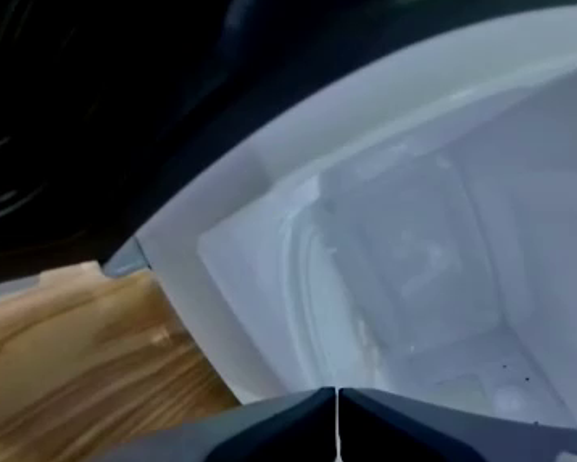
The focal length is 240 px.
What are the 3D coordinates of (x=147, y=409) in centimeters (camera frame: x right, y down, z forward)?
(-6.5, 7.3, 8.3)

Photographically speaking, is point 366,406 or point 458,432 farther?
point 366,406

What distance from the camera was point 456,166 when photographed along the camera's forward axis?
0.255 m

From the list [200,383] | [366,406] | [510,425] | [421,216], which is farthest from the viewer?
[421,216]

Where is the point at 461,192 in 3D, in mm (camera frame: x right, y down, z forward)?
(215, -56, 260)

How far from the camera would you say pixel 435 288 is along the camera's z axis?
0.285 meters

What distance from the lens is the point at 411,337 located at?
29.0 centimetres

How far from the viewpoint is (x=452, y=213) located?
10.62 inches

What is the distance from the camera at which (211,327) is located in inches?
3.78

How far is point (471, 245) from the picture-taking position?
10.27 inches

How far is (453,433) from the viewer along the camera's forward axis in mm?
42

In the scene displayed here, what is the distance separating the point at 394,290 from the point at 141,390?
301 millimetres

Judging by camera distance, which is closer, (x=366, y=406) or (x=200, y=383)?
(x=366, y=406)

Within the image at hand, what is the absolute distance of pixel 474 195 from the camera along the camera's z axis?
247 millimetres

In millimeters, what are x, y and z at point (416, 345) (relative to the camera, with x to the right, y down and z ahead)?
(179, 161, 286)

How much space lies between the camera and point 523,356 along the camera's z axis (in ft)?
0.569

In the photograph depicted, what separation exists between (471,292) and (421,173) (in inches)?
6.93

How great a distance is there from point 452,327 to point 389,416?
0.952 ft

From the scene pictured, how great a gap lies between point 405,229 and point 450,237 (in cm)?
6.2

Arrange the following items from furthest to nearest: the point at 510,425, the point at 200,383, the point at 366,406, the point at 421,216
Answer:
1. the point at 421,216
2. the point at 200,383
3. the point at 366,406
4. the point at 510,425

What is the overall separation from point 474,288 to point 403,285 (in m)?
0.100

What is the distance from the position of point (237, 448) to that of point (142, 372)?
6.5 centimetres

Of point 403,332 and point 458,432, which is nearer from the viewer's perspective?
point 458,432
